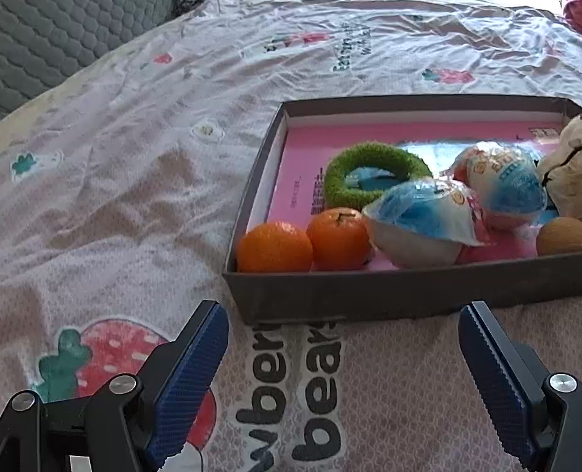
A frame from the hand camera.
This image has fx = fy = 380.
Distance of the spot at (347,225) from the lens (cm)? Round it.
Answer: 20 cm
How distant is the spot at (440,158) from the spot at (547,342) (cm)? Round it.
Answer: 18 cm
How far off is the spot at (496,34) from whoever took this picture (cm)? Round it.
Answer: 57 cm
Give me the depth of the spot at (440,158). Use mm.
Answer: 291 mm
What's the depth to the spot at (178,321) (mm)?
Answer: 200 mm
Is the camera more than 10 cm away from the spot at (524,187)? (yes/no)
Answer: Yes
